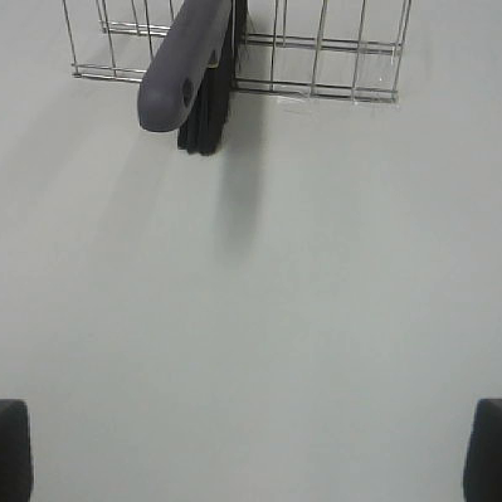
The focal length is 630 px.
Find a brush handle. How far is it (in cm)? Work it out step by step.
Position in the image: (194, 40)
Endpoints: (160, 49), (204, 73)
Size in the image = √((204 − 160)² + (73 − 49)²) = 50 px
True size ≈ 2.9 cm
Distance from the camera = focal length × true size ÷ size in the image = 630 × 2.9 ÷ 50 = 36.5 cm
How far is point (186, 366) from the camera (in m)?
0.399
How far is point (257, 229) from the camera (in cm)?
47.3
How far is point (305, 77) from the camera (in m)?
0.597
